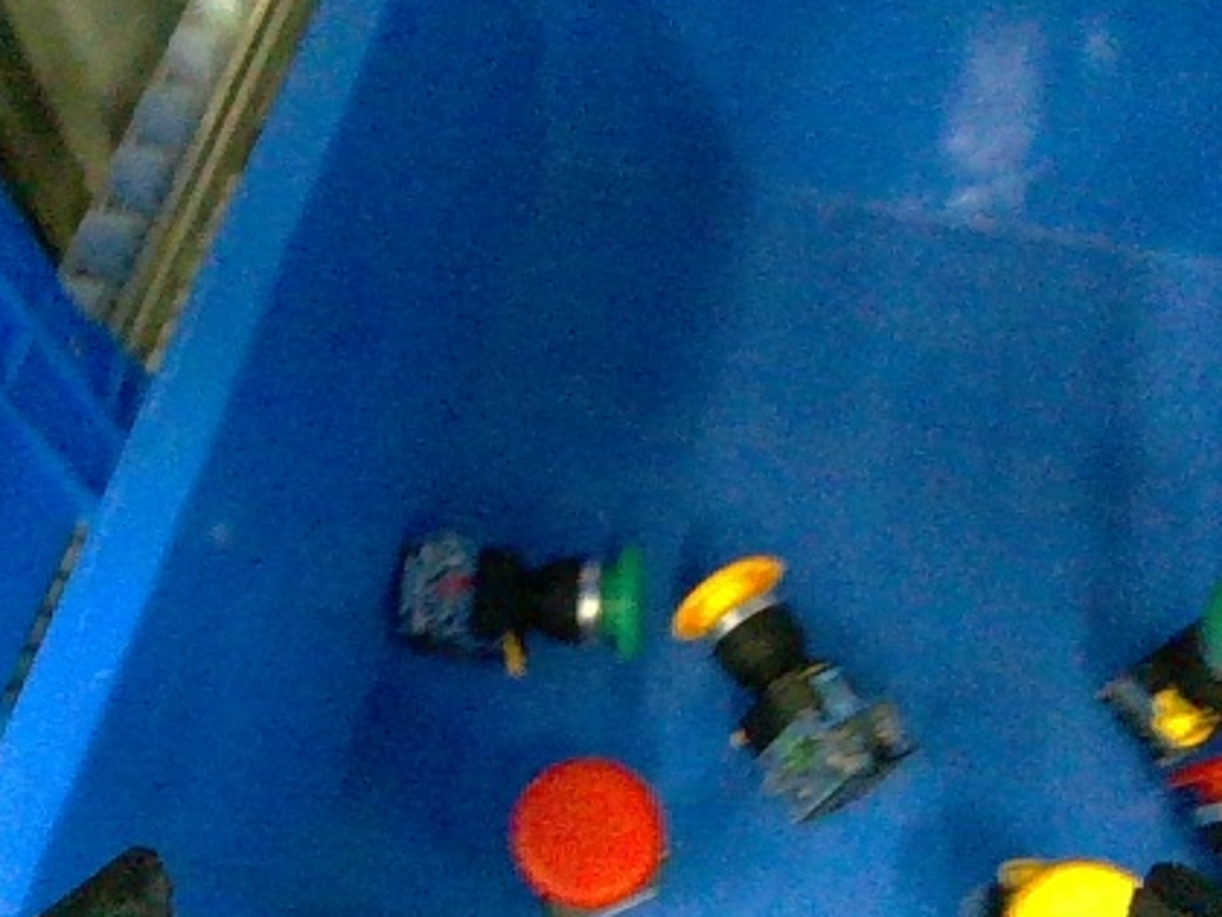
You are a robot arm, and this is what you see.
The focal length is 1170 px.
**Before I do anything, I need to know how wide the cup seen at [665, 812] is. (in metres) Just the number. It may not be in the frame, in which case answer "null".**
null

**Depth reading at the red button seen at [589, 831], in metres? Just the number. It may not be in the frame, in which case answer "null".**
0.294

